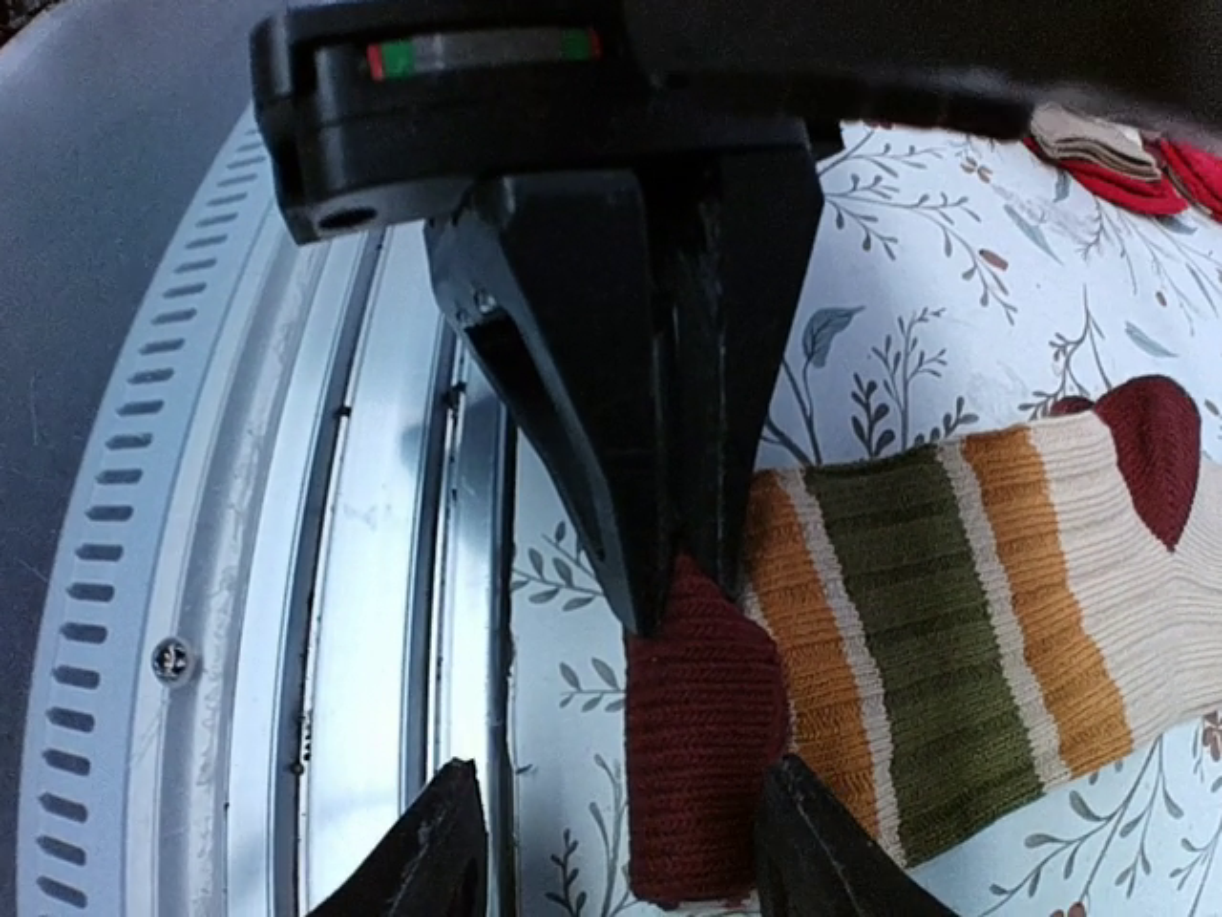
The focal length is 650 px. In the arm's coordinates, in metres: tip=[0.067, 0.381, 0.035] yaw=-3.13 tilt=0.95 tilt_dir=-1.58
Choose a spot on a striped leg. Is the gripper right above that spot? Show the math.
Striped leg: pixel (955, 612)
Spot straight below the gripper: (622, 787)
Error right in the picture ~ 0.069 m
Error up in the picture ~ 0.029 m
Picture right, in the arm's axes = (cos(yaw), sin(yaw)) = (cos(-3.13), sin(-3.13)) = (-1.000, -0.012)
Picture up, in the arm's axes = (-sin(yaw), cos(yaw)) = (0.012, -1.000)
Move = error right * picture right + error up * picture up = 0.069 * (-1.000, -0.012) + 0.029 * (0.012, -1.000) = (-0.069, -0.030) m
New position = tip + move = (0.067, 0.381) + (-0.069, -0.030) = (-0.002, 0.351) m
Distance to move = sqrt((-0.069)**2 + (-0.030)**2) = 0.075 m
Lined up (within 0.02 m)? 0.075 >= 0.02, so no
